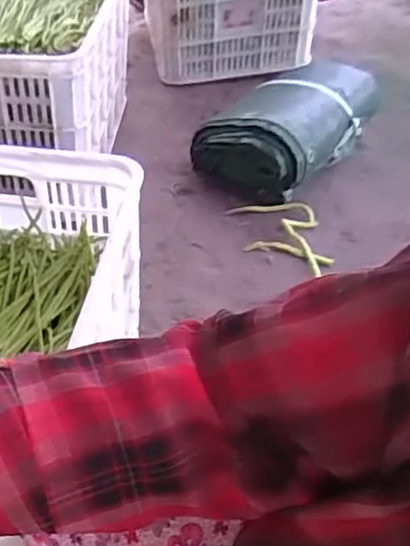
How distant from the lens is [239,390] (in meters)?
0.29

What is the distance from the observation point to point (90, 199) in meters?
0.84

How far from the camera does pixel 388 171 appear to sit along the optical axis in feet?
5.01

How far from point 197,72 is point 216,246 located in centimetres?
71.1

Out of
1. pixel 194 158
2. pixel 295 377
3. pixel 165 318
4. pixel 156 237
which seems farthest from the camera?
pixel 194 158

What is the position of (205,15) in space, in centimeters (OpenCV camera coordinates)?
(-1.2, -62.4, 164.9)

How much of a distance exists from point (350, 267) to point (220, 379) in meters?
0.98

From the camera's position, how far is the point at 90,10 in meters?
1.34

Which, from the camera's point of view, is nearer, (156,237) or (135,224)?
(135,224)

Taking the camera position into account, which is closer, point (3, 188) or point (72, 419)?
point (72, 419)

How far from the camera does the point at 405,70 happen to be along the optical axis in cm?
180.0

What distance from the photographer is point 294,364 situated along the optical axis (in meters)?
0.28

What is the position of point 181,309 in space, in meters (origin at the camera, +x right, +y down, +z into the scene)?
(-0.046, 0.070, 1.133)

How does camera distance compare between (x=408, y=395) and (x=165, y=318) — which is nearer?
(x=408, y=395)

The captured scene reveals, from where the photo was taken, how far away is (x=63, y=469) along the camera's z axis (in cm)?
27.2

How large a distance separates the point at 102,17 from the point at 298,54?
64.8 centimetres

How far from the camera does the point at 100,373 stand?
0.29 meters

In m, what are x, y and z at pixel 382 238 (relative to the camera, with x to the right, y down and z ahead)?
(0.347, -0.058, 1.305)

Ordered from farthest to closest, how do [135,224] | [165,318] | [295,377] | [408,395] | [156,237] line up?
[156,237], [165,318], [135,224], [295,377], [408,395]

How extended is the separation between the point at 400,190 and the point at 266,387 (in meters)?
1.27

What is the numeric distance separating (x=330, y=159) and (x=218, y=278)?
42.8cm

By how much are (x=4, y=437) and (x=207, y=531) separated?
0.15m

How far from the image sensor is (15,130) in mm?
1096
